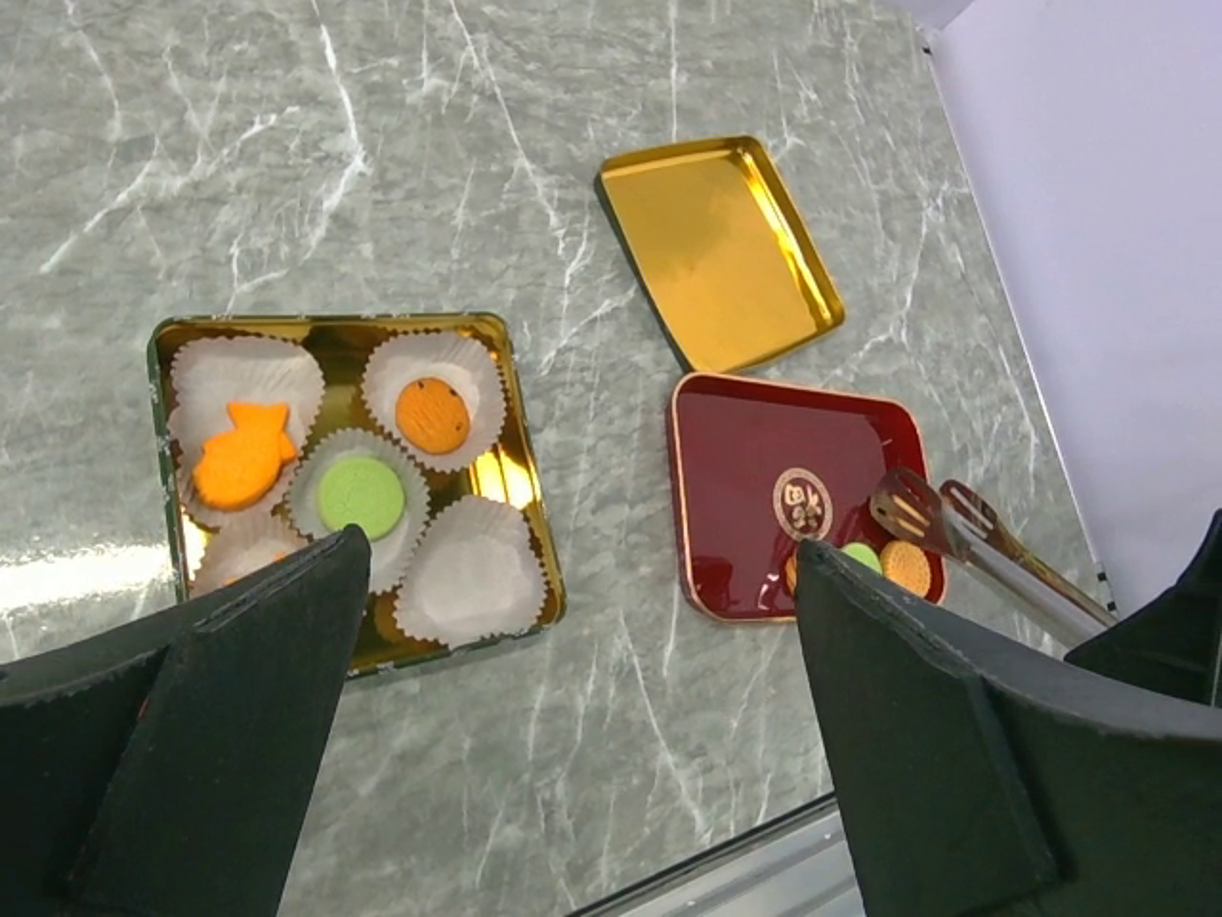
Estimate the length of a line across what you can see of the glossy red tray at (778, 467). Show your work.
Actual size ~ 17.2 cm
Edges: (773, 619), (806, 389)
Apparent size = sqrt((806 - 773)**2 + (619 - 389)**2) = 232 px
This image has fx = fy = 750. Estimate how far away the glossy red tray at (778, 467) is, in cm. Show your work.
Distance from the camera = focal length * actual size / apparent size = 750 * 17.2 / 232 = 55.6 cm
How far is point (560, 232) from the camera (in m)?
0.50
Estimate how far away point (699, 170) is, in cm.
58.2
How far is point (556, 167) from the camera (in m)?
0.52
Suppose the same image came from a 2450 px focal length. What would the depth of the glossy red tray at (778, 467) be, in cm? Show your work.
Distance from the camera = focal length * actual size / apparent size = 2450 * 17.2 / 232 = 181.6 cm
